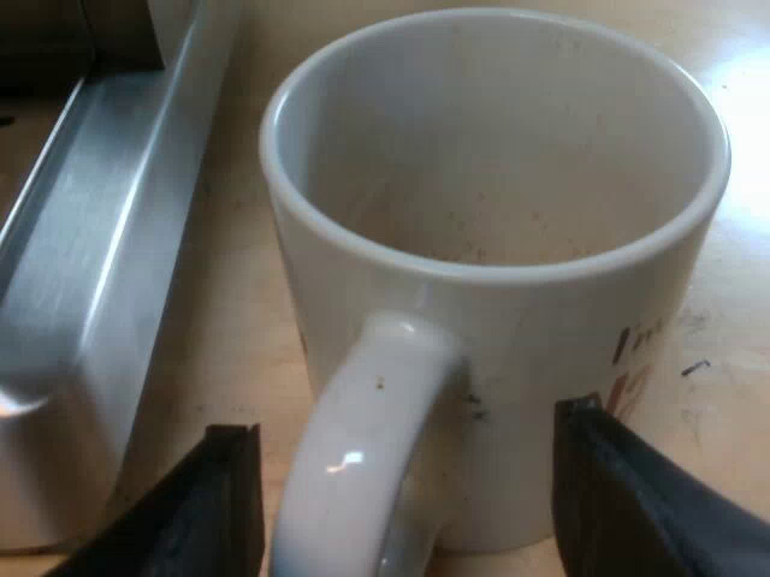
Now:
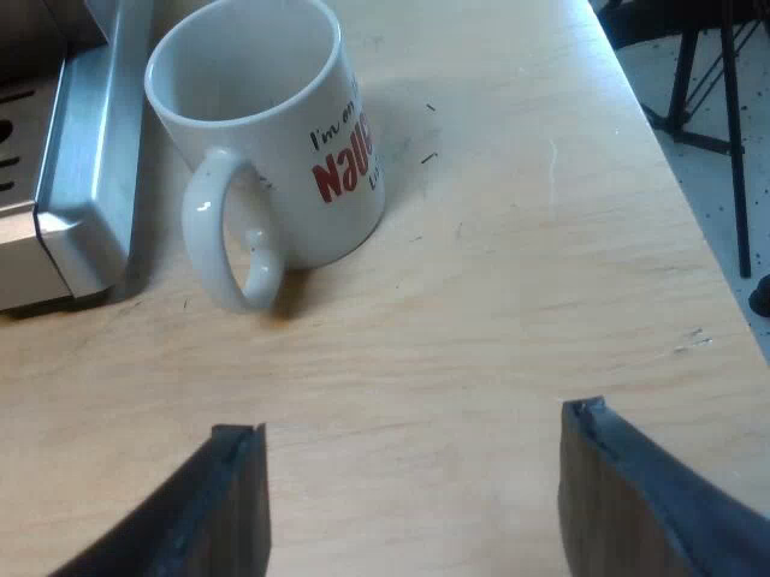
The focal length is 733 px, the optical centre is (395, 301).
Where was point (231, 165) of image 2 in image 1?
[434, 368]
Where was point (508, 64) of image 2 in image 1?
out of view
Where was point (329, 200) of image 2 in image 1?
hidden
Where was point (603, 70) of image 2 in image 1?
out of view
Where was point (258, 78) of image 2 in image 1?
[440, 177]
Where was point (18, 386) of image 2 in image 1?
out of view
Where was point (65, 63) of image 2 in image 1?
[83, 84]
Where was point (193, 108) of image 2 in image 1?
[323, 211]
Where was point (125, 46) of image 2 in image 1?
[190, 80]
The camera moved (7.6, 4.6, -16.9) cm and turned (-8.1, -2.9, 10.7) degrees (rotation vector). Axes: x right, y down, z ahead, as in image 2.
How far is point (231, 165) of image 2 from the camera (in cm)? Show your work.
Match in image 1: (434, 368)
Lens distortion: small
Corrected for the turn = (434, 368) rotated by (8.1, 2.9, -10.7) degrees = (473, 253)
Shift in x = 473 - 231 = 242 px
Pixels from centre = 473 - 395 = 78 px
Depth = (focal length * move right - pixels from centre * move ahead) / shift = (733 * 7.6 - 78 * (-16.9)) / 242 = (5570.8 - (-1318.2)) / 242 = 6889 / 242 = 28.5 cm
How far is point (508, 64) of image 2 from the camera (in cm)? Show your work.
Match in image 1: out of view, so can't triangulate
Depth ≈ 40.8 cm
